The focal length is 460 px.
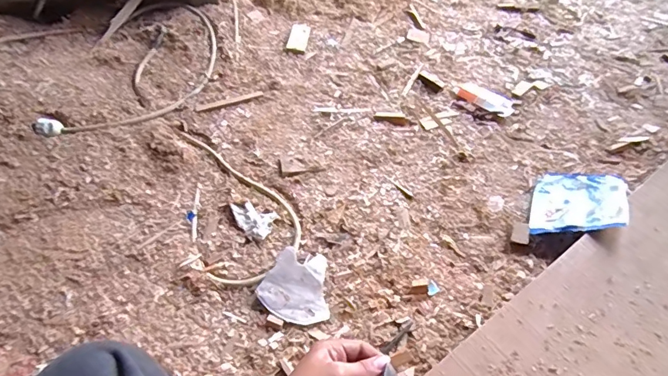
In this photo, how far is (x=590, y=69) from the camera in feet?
3.778

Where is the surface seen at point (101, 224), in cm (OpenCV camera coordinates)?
(-41.9, 6.5, 81.9)

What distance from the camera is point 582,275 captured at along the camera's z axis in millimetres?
704

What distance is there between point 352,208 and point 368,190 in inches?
2.38

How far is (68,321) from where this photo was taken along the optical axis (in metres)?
0.718

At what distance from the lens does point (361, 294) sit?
753 millimetres

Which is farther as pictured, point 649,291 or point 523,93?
point 523,93

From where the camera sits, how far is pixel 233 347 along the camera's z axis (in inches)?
27.39

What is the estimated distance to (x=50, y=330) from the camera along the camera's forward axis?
0.708m

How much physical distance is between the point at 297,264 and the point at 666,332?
55.1 cm

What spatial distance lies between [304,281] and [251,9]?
0.839m

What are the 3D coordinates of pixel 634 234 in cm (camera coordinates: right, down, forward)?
(49.6, 7.6, 75.1)

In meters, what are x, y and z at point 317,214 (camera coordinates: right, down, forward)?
(-0.031, 0.048, 0.845)

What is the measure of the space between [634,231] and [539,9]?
32.64 inches

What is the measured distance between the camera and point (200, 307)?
0.729 metres

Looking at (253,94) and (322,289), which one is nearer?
(322,289)

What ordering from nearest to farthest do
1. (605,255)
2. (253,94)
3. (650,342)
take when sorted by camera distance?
(650,342) < (605,255) < (253,94)

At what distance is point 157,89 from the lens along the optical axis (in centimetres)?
102.8

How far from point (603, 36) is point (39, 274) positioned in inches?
56.56

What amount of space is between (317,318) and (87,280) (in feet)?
1.277

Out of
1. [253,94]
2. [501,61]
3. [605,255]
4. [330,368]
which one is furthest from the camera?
[501,61]

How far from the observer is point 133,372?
1.432ft

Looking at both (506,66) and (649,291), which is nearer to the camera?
(649,291)
